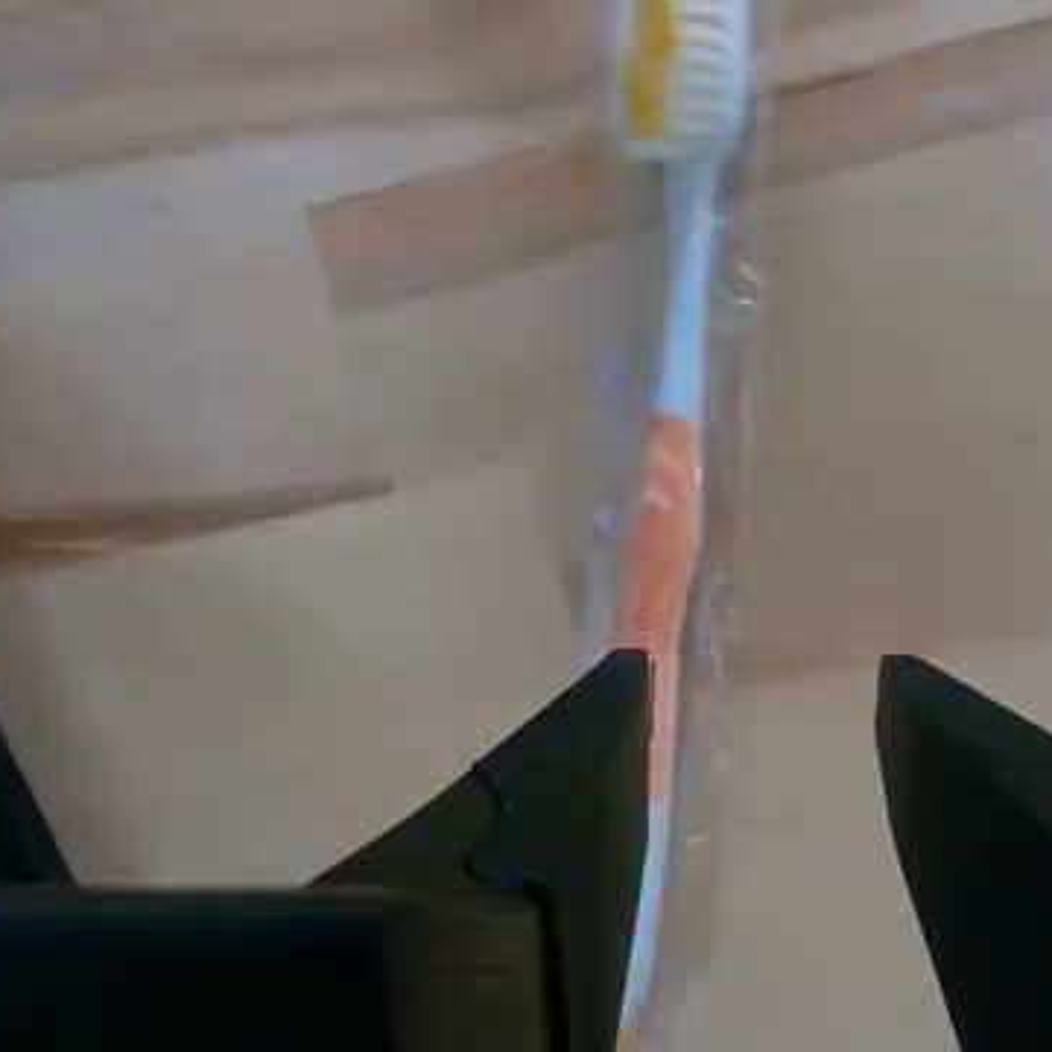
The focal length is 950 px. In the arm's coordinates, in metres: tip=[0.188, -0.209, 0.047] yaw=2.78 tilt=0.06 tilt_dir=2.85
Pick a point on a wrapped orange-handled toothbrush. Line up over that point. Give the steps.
Wrapped orange-handled toothbrush: at (664, 439)
Spot straight below the gripper: (716, 553)
Error right in the picture ≈ -0.007 m
Error up in the picture ≈ 0.019 m
Picture right, in the arm's axes = (cos(yaw), sin(yaw)) = (cos(2.78), sin(2.78)) = (-0.935, 0.354)
Picture up, in the arm's axes = (-sin(yaw), cos(yaw)) = (-0.354, -0.935)
Move = error right · picture right + error up · picture up = -0.007 · (-0.935, 0.354) + 0.019 · (-0.354, -0.935) = (0.000, -0.020) m
New position = tip + move = (0.188, -0.209) + (0.000, -0.020) = (0.188, -0.229) m
Length of the move = √(0.000² + (-0.020)²) = 0.02000 m
Lined up before moving (within 0.02 m)? 0.02000 ≥ 0.02, so no
